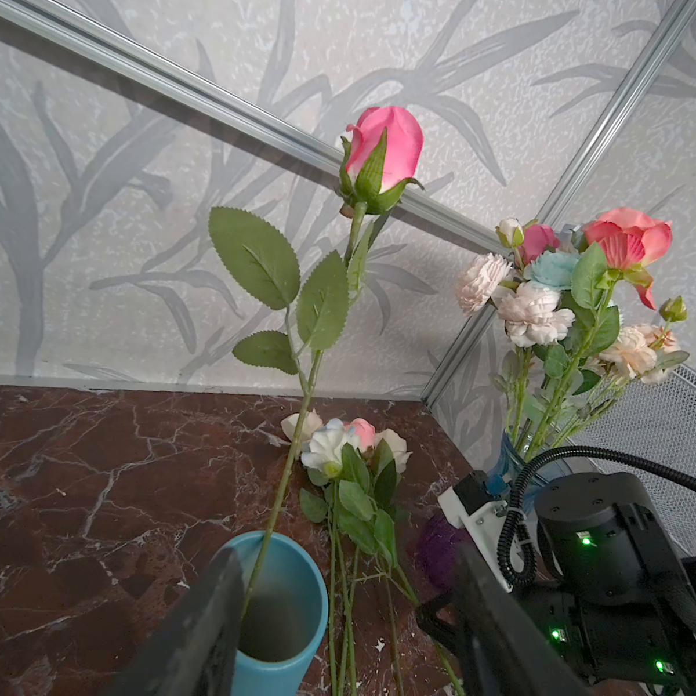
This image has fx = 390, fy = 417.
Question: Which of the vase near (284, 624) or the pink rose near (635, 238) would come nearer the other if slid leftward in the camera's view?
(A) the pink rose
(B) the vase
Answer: (A)

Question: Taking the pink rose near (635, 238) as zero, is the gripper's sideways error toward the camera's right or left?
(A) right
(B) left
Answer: (B)

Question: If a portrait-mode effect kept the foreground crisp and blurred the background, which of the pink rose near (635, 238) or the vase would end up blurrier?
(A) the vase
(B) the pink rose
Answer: (B)

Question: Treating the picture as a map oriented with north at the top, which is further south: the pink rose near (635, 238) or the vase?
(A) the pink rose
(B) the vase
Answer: (B)

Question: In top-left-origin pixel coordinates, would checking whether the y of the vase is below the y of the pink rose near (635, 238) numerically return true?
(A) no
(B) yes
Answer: (A)

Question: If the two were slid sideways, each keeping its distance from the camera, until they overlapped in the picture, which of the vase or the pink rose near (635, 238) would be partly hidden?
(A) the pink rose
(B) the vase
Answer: (A)

